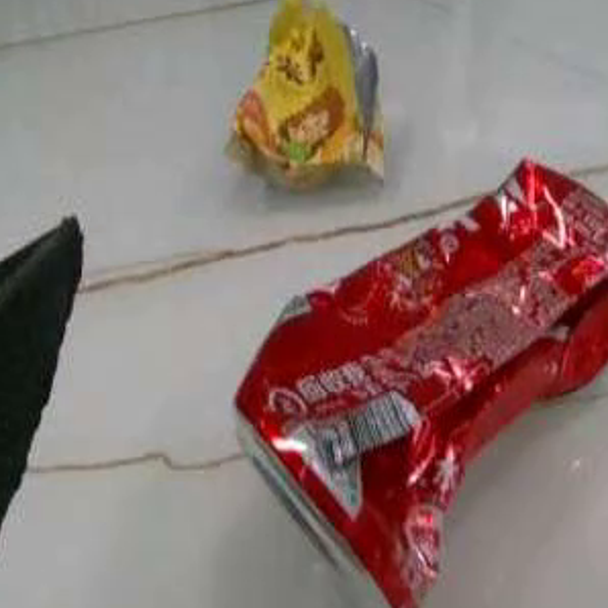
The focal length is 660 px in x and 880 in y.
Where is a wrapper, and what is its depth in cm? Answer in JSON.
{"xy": [307, 100], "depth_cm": 32.5}
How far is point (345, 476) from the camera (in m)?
0.143
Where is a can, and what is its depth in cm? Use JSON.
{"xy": [456, 362], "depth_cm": 16.6}
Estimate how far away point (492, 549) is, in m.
0.179
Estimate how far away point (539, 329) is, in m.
0.175
